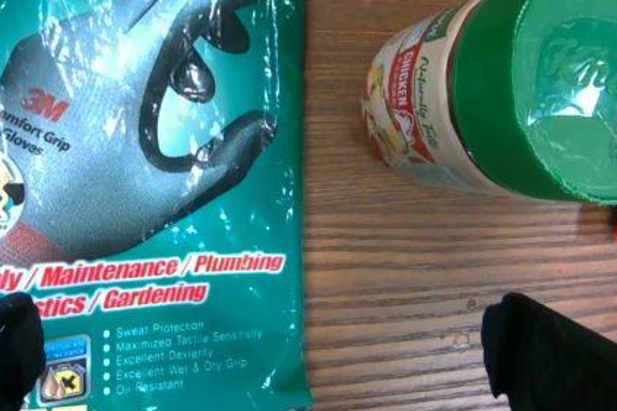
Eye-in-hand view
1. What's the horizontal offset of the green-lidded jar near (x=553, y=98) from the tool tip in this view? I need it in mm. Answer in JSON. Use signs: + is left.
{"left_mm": -72}
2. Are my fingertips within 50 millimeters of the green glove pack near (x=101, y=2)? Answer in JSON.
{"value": false}
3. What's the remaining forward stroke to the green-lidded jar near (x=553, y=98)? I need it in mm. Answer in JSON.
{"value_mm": 41}
